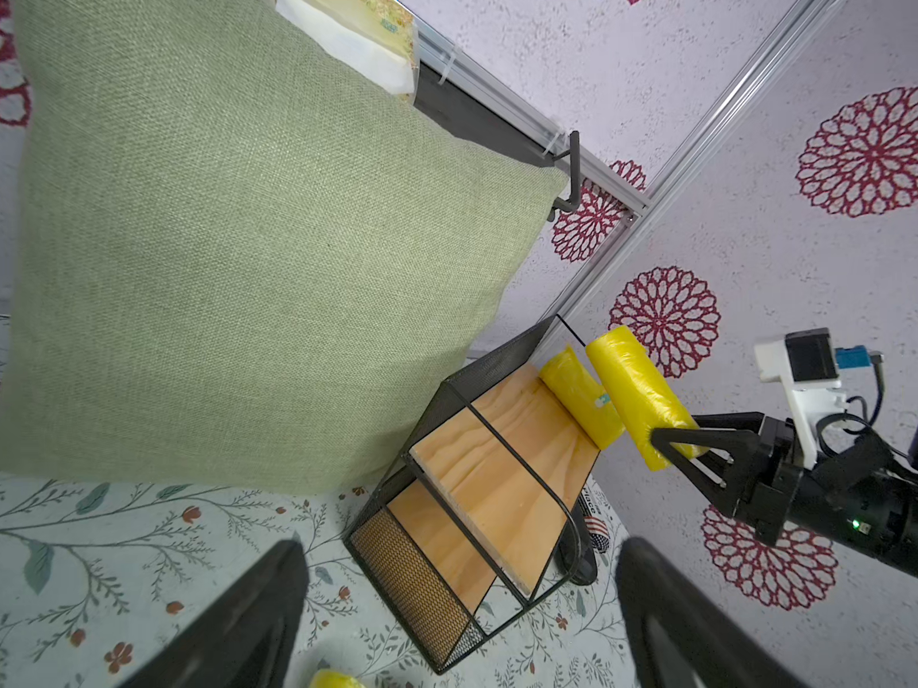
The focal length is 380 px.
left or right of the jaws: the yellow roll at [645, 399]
For alignment with the yellow roll at [645, 399], the direction of travel is right.

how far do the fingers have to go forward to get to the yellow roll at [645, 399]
Projected onto the approach axis, the distance from the fingertips to the yellow roll at [645, 399] comes to 0.236m.

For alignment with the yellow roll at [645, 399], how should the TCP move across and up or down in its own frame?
In the end effector's frame, pointing the fingers straight at the yellow roll at [645, 399] calls for a shift of 0.163m to the right and 0.121m down.

